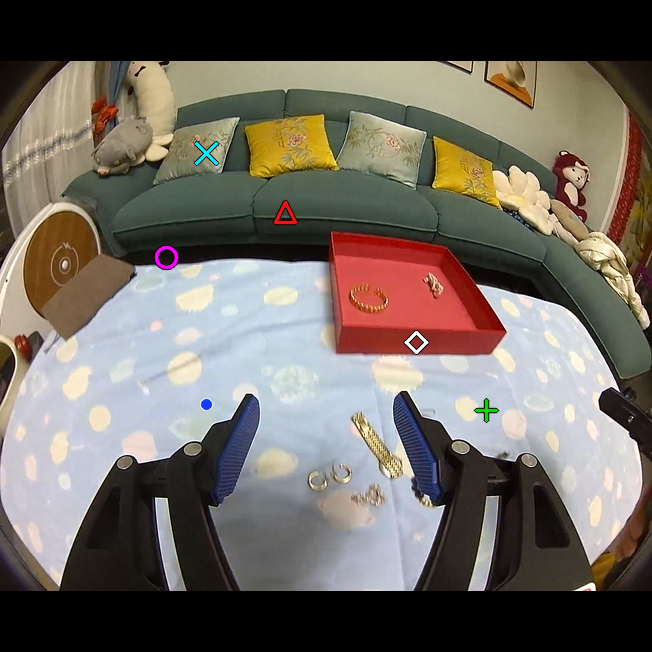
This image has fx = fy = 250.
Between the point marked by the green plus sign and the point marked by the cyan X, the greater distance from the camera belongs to the point marked by the cyan X.
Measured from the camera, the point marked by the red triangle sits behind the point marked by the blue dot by 568 millimeters.
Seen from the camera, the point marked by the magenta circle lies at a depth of 1115 millimeters.
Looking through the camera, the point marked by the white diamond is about 294 millimeters away.
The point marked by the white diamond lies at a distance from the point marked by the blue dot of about 251 millimeters.
